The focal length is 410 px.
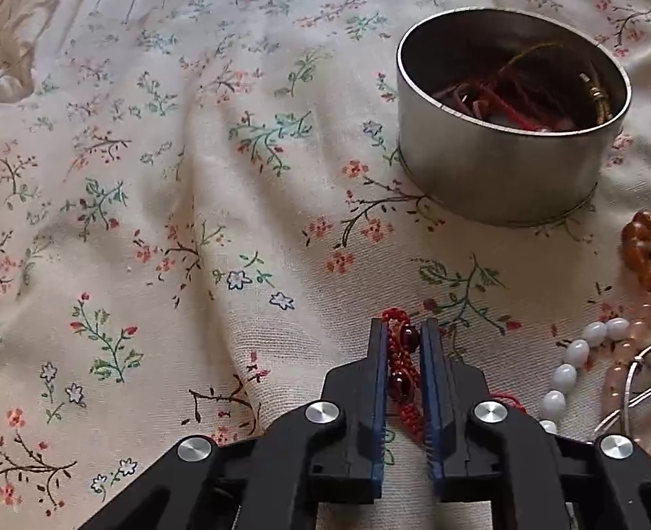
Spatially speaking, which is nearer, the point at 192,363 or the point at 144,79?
the point at 192,363

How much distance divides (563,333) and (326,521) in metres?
0.095

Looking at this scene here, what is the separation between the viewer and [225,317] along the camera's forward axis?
0.474 feet

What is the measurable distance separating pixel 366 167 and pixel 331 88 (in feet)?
0.215

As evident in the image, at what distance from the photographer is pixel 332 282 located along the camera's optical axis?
0.508 feet

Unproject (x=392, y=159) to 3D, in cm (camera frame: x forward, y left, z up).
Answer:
(18.0, -3.0, 4.7)

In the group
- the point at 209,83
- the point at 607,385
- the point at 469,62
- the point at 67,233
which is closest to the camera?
the point at 607,385

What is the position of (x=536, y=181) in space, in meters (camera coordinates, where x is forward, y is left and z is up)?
(0.131, -0.074, 0.029)

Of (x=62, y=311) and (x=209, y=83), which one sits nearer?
(x=62, y=311)

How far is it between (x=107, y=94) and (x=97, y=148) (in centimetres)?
16.4

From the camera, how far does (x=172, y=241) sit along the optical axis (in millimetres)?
210

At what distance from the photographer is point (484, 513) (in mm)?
90

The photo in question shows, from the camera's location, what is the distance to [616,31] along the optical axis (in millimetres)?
180

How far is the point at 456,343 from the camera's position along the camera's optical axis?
0.129 m

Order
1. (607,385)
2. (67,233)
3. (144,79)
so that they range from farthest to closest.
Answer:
(144,79)
(67,233)
(607,385)

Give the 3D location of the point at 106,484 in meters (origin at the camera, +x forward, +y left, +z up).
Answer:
(0.127, 0.087, -0.084)

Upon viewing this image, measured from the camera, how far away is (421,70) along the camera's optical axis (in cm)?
16.7

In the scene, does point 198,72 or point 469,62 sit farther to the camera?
point 198,72

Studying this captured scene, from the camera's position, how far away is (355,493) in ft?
0.223

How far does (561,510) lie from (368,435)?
0.040 meters

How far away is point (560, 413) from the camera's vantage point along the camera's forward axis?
0.105 meters

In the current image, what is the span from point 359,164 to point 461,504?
5.44 inches
